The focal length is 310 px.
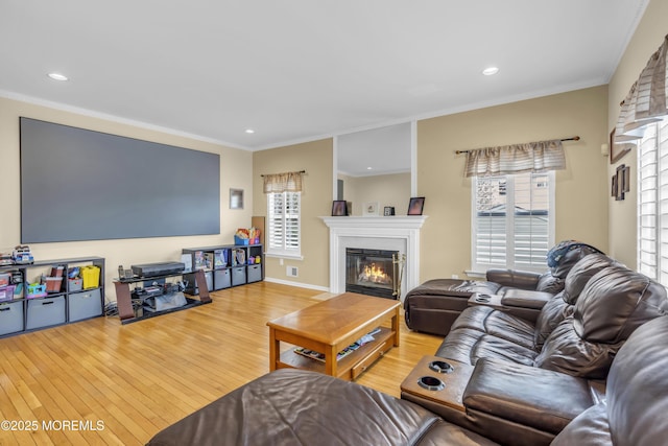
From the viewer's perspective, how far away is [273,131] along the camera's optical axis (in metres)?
5.12

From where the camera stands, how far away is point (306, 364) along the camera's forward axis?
243 cm

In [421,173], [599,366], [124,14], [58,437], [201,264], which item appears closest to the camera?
[599,366]

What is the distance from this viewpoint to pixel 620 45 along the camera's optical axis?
264 cm

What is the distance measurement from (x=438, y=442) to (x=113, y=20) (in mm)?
3208

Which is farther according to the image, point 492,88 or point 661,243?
point 492,88

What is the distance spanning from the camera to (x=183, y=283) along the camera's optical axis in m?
5.09

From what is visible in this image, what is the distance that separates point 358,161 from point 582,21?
325 centimetres

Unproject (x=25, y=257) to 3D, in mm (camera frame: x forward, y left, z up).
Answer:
(3508, 3441, -384)

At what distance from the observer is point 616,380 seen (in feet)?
2.98

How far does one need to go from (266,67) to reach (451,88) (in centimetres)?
199

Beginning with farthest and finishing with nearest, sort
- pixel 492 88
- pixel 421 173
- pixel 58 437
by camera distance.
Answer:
pixel 421 173 → pixel 492 88 → pixel 58 437

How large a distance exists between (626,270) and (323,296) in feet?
13.0

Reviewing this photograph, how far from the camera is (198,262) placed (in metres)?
5.13

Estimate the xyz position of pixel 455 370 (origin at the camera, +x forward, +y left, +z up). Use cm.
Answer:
(146, -57, -68)

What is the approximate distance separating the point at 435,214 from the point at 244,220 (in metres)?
3.76

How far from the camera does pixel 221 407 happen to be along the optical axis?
3.96 ft

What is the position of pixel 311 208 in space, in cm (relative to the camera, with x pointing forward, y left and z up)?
(559, 40, 26)

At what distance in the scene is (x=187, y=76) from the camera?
3178 mm

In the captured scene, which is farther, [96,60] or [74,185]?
[74,185]

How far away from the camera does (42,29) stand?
7.87 ft

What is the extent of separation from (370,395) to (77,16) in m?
3.10

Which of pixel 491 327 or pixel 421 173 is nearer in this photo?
pixel 491 327
